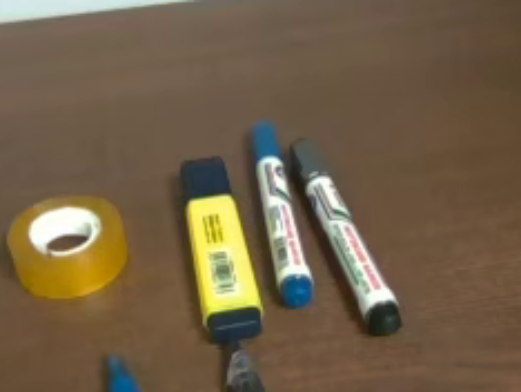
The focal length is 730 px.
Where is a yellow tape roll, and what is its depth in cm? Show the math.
Position in the image: (63, 270)
Opposite edges: (13, 254), (123, 240)
Span in pixels = √((123 - 13)² + (254 - 240)²) = 111 px
Real span ≈ 5.1 cm
Depth = focal length × real span / span in pixels = 730 × 5.1 / 111 = 33.5 cm
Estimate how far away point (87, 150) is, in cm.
43.3
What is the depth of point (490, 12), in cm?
57.5
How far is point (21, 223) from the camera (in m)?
0.350
